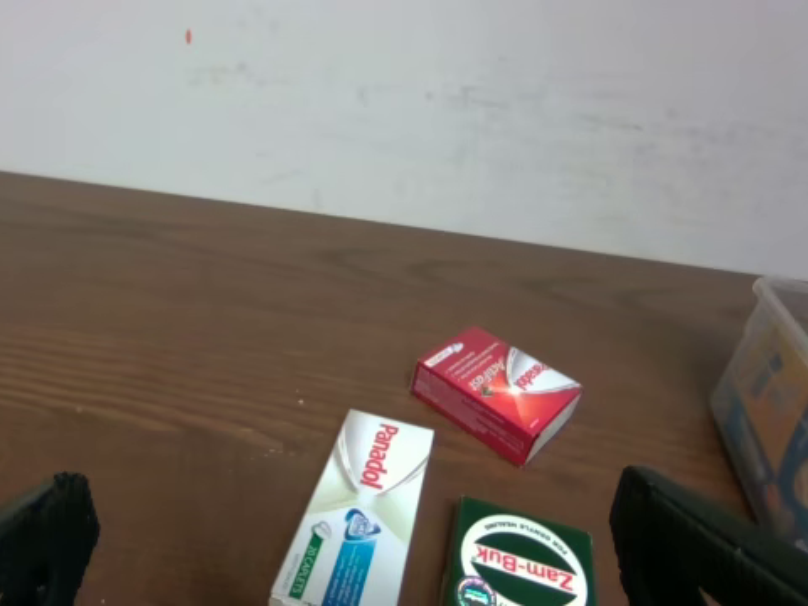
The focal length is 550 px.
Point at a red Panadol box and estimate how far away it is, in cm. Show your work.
Pixel: (489, 386)
Opposite edges: (438, 349), (556, 431)
Size in the image = √((556 - 438)² + (431 - 349)²) = 144 px
Real size ≈ 8.8 cm
Depth = focal length × real size / size in the image = 550 × 8.8 / 144 = 33.6 cm
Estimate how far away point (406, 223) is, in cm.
61.2
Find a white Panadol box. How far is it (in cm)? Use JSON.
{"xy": [342, 571], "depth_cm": 23.1}
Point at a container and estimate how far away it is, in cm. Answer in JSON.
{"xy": [795, 393], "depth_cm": 30.5}
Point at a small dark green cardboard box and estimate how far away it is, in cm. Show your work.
Pixel: (517, 554)
Opposite edges: (450, 551), (591, 551)
Size in the image = 591 - 450 = 141 px
Real size ≈ 6.8 cm
Depth = focal length × real size / size in the image = 550 × 6.8 / 141 = 26.5 cm
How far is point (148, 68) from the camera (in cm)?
54.5
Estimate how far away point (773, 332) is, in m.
0.335
